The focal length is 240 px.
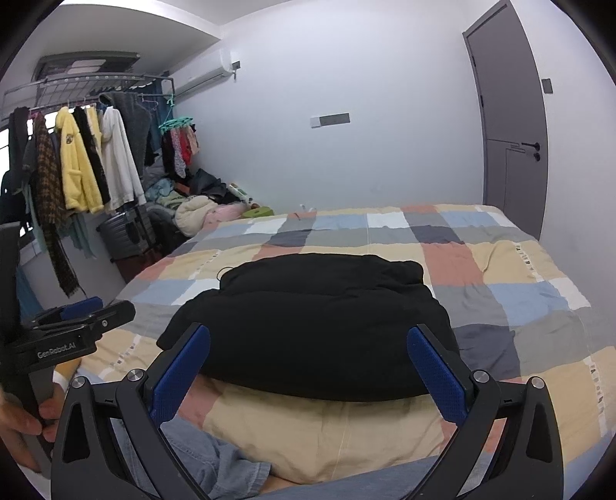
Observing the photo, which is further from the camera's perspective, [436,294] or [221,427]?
[436,294]

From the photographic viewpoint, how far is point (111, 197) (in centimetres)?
96.3

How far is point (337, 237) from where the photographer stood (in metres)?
0.951

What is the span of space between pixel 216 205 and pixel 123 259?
1.079 metres

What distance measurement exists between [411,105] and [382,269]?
1.836m

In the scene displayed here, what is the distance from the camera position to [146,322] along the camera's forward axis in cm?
63.0

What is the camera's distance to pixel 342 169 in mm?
1976

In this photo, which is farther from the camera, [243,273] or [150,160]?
[150,160]

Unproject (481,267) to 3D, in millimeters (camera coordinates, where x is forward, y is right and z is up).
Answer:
(576, 531, -33)

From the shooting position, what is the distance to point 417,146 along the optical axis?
5.603 feet

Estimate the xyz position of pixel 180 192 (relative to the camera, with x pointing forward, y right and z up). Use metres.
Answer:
(2.020, -1.224, 0.627)

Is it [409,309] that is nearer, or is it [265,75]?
[409,309]

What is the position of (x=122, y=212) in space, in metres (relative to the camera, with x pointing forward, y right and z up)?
(1.525, -1.548, 0.372)

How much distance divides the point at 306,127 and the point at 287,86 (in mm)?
443

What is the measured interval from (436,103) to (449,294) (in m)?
1.835

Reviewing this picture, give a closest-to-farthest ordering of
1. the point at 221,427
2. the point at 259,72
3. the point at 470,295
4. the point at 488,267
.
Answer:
the point at 221,427 → the point at 470,295 → the point at 488,267 → the point at 259,72

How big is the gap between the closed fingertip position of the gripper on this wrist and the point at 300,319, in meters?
0.239

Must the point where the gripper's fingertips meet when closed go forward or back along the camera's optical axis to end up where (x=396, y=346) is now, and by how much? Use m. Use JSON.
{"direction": "forward", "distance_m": 0.185}

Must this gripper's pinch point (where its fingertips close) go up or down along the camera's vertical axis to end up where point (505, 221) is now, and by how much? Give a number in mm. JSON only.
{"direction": "up", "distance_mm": 201}

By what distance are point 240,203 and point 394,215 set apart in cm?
155.4

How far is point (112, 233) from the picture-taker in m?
1.617

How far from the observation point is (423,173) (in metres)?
1.803

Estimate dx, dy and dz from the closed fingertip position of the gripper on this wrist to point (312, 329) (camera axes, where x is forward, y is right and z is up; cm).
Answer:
(22.0, 0.9, -7.4)

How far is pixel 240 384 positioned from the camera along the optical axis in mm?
378

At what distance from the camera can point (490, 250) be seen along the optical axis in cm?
63.1

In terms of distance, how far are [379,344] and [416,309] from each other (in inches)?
3.67

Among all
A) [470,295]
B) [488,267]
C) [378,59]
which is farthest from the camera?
[378,59]
